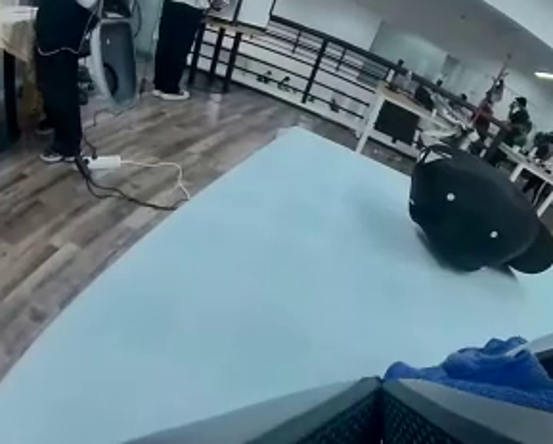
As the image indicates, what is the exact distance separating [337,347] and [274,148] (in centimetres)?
36.9

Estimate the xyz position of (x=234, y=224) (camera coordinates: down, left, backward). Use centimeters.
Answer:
(0.3, 4.4, -31.2)

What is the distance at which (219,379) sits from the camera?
0.181m

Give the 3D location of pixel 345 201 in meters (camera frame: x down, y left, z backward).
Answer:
(-0.031, -0.100, -0.420)

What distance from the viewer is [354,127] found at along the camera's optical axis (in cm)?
367.0

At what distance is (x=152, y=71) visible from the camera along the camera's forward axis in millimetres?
3419

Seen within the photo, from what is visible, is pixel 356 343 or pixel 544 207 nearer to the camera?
pixel 356 343

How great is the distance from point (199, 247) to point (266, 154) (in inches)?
9.71

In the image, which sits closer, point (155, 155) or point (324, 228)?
point (324, 228)

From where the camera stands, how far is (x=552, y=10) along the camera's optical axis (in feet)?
6.396

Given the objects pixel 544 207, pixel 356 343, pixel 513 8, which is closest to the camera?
pixel 356 343

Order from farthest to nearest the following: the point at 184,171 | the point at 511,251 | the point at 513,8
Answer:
the point at 513,8
the point at 184,171
the point at 511,251

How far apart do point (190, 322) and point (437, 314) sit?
0.797 feet

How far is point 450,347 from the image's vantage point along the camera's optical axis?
23.4 cm

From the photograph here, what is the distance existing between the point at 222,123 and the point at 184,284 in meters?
2.624

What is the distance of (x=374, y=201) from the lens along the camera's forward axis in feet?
1.471

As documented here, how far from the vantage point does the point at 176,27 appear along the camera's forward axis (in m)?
2.339

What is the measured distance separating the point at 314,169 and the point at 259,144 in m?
2.084

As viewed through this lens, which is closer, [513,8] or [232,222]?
[232,222]

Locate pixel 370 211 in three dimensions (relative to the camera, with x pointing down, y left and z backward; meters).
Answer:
(-0.017, -0.138, -0.417)

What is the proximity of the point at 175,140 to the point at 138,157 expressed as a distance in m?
0.369

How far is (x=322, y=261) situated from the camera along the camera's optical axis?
0.300 metres

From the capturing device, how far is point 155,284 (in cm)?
22.9
